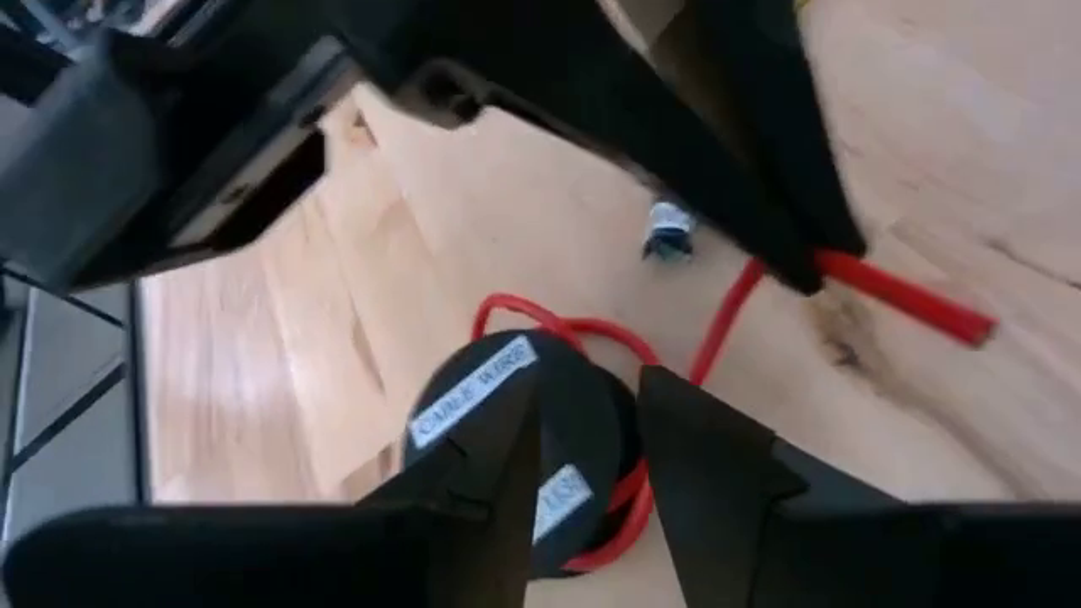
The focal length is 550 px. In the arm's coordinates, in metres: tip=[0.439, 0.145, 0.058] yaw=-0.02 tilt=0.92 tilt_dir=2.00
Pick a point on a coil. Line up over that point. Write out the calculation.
Coil: pixel (571, 406)
Spot straight below the gripper: (682, 445)
Error right in the picture ≈ -0.017 m
Error up in the picture ≈ 0.005 m
Picture right, in the arm's axes = (cos(yaw), sin(yaw)) = (cos(-0.02), sin(-0.02)) = (1.000, -0.020)
Picture up, in the arm's axes = (-sin(yaw), cos(yaw)) = (0.020, 1.000)
Move = error right · picture right + error up · picture up = -0.017 · (1.000, -0.020) + 0.005 · (0.020, 1.000) = (-0.017, 0.005) m
Goal = tip + move = (0.439, 0.145) + (-0.017, 0.005) = (0.422, 0.150) m
Length of the move = √((-0.017)² + 0.005²) = 0.018 m
Already lined up (within 0.02 m)? 0.018 < 0.02, so yes
